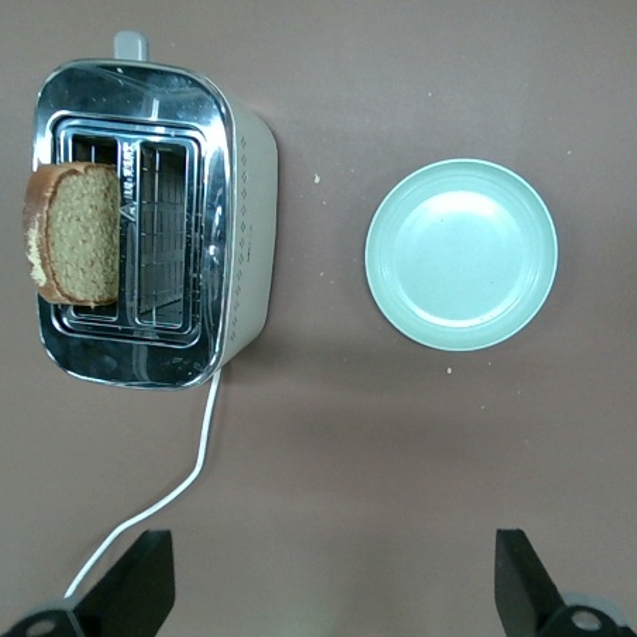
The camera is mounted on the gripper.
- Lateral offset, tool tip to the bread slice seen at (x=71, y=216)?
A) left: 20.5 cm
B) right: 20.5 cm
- A
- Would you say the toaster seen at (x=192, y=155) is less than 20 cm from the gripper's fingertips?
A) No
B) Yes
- A
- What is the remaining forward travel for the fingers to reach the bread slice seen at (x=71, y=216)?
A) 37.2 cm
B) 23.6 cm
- B
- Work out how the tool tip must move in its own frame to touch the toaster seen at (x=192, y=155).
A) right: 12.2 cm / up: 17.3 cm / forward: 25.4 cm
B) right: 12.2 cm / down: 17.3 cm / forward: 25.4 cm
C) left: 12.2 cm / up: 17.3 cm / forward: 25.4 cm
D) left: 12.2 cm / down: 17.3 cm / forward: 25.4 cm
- C
